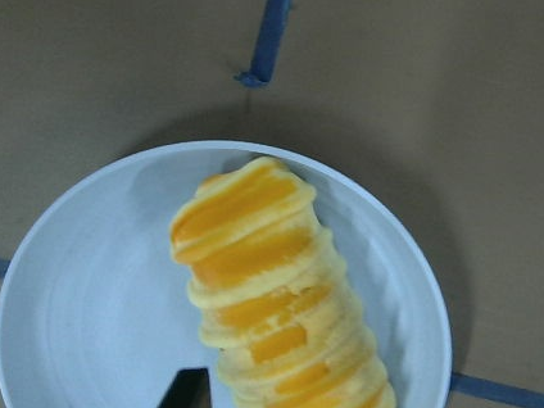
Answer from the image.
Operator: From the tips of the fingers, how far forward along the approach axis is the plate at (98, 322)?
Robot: ~11.9 centimetres.
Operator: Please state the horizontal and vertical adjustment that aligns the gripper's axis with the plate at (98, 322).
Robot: Left: 12.8 centimetres, down: 3.1 centimetres.
